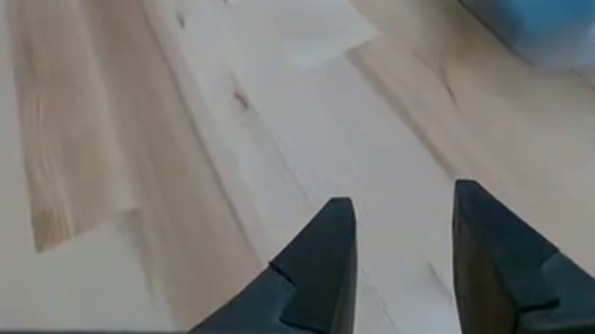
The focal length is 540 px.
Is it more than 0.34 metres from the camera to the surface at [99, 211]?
Nope
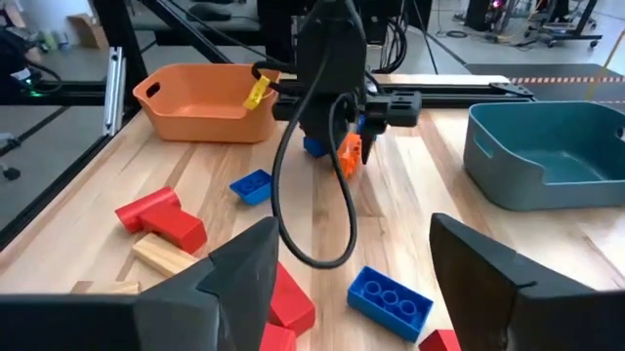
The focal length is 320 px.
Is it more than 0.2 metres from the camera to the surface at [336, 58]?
Yep
